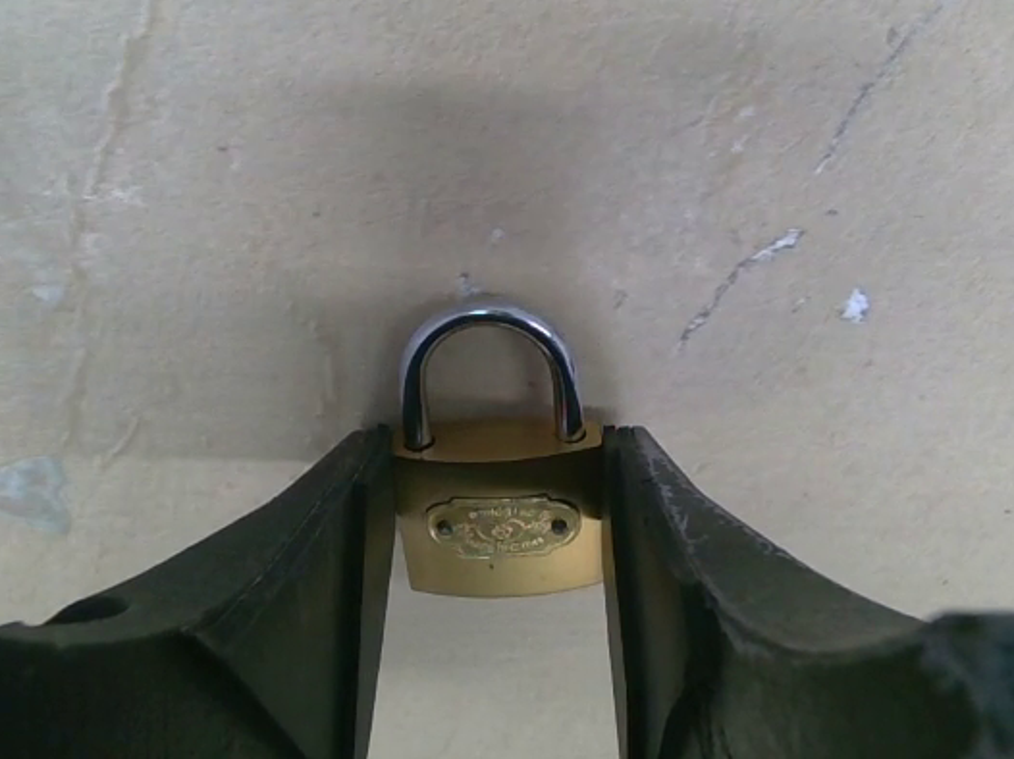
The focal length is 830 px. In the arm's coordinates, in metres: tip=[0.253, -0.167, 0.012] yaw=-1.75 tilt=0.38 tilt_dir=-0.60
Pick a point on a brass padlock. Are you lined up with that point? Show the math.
Brass padlock: at (498, 478)
Going straight down, the gripper lands at: (505, 444)
Offset right in the picture ≈ -0.002 m
Offset up in the picture ≈ 0.001 m
Picture right, in the arm's axes = (cos(yaw), sin(yaw)) = (cos(-1.75), sin(-1.75)) = (-0.178, -0.984)
Picture up, in the arm's axes = (-sin(yaw), cos(yaw)) = (0.984, -0.178)
Move = offset right × picture right + offset up × picture up = -0.002 × (-0.178, -0.984) + 0.001 × (0.984, -0.178) = (0.001, 0.002) m
New position = tip + move = (0.253, -0.167) + (0.001, 0.002) = (0.254, -0.165) m
Distance to move = √(0.001² + 0.002²) = 0.002 m
Lined up (within 0.02 m)? 0.002 < 0.02, so yes
